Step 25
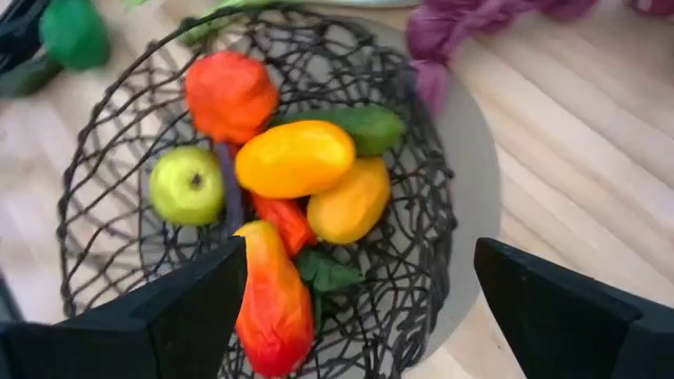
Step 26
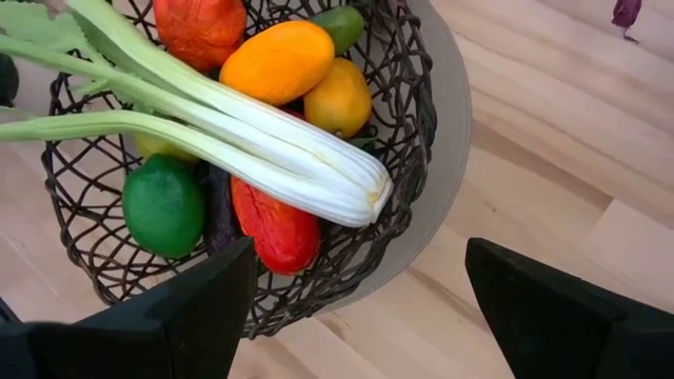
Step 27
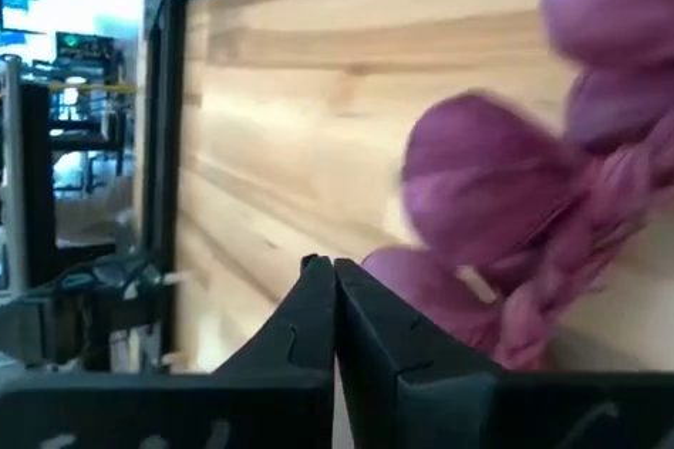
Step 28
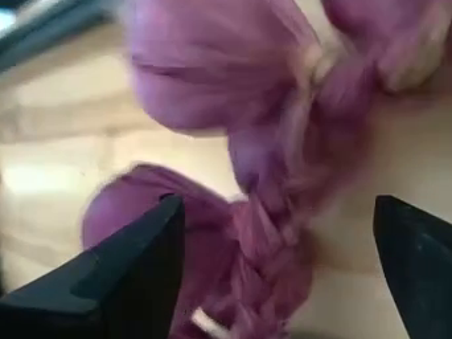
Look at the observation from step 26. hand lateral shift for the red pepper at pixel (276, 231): Left 2 inches
